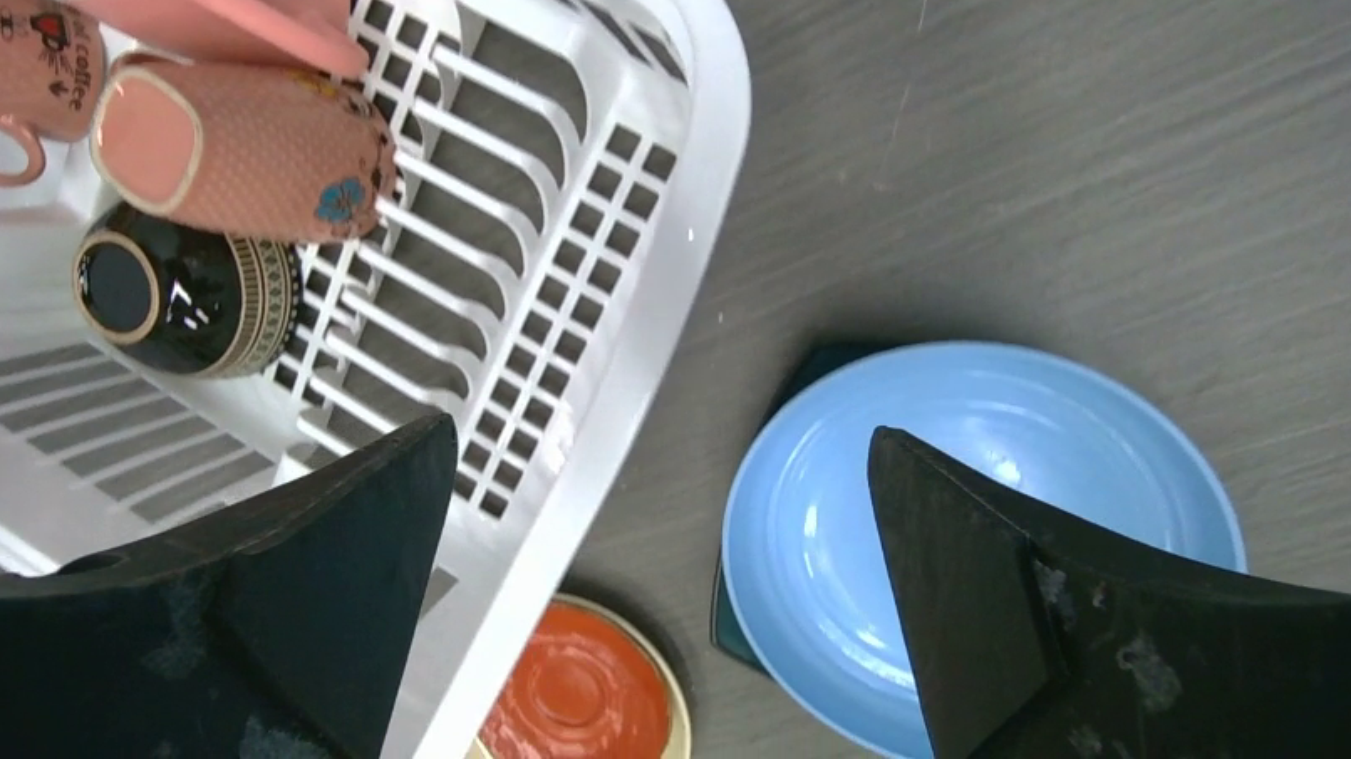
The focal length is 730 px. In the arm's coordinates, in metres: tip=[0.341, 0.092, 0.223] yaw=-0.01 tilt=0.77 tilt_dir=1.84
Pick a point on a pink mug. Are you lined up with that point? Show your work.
Pink mug: at (245, 9)
Where the gripper would land if lowered straight down: (775, 334)
Gap right in the picture ≈ -0.203 m
Gap up in the picture ≈ 0.135 m
Picture right, in the arm's axes = (cos(yaw), sin(yaw)) = (cos(-0.01), sin(-0.01)) = (1.000, -0.010)
Picture up, in the arm's axes = (-sin(yaw), cos(yaw)) = (0.010, 1.000)
Move = gap right × picture right + gap up × picture up = -0.203 × (1.000, -0.010) + 0.135 × (0.010, 1.000) = (-0.202, 0.137) m
New position = tip + move = (0.341, 0.092) + (-0.202, 0.137) = (0.139, 0.229) m
Length of the move = √((-0.202)² + 0.137²) = 0.244 m
Lined up (within 0.02 m)? 0.244 ≥ 0.02, so no
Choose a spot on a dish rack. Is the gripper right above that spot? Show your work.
Dish rack: at (491, 290)
Where the gripper would land if lowered straight down: (775, 334)
Gap right in the picture ≈ -0.144 m
Gap up in the picture ≈ 0.019 m
Picture right, in the arm's axes = (cos(yaw), sin(yaw)) = (cos(-0.01), sin(-0.01)) = (1.000, -0.010)
Picture up, in the arm's axes = (-sin(yaw), cos(yaw)) = (0.010, 1.000)
Move = gap right × picture right + gap up × picture up = -0.144 × (1.000, -0.010) + 0.019 × (0.010, 1.000) = (-0.144, 0.020) m
New position = tip + move = (0.341, 0.092) + (-0.144, 0.020) = (0.197, 0.112) m
Length of the move = √((-0.144)² + 0.020²) = 0.145 m
Lined up (within 0.02 m)? 0.145 ≥ 0.02, so no
